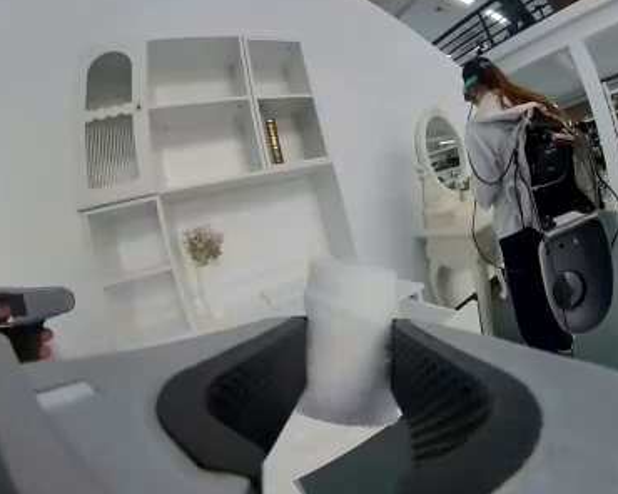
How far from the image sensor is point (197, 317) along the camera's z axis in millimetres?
946

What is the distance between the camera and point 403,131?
1466 millimetres

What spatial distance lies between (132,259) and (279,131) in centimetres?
87.7

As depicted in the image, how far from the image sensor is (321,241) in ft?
4.22

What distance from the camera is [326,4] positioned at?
4.012 ft

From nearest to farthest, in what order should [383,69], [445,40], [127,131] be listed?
[127,131] < [383,69] < [445,40]

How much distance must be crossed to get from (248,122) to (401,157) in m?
0.98

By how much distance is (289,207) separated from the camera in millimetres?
1220

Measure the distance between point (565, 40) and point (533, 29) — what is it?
471 millimetres

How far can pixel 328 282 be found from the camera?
0.11 meters

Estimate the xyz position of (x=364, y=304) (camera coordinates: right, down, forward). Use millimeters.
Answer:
(24, 26, 109)

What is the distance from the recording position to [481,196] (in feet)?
2.87

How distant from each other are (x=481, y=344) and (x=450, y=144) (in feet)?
6.93

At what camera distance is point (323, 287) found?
11.5 centimetres

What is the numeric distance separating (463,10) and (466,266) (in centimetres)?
550.7

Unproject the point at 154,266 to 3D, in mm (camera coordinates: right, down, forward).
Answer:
(-633, 95, 1000)

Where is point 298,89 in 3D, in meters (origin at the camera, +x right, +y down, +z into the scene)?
(-0.074, -0.757, 1.082)

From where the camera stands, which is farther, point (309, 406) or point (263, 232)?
point (263, 232)

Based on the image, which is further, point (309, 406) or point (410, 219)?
point (410, 219)

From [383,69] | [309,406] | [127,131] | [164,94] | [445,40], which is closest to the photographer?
[309,406]

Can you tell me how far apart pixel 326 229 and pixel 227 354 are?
3.992ft

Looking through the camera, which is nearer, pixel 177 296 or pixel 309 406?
pixel 309 406

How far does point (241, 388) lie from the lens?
80mm
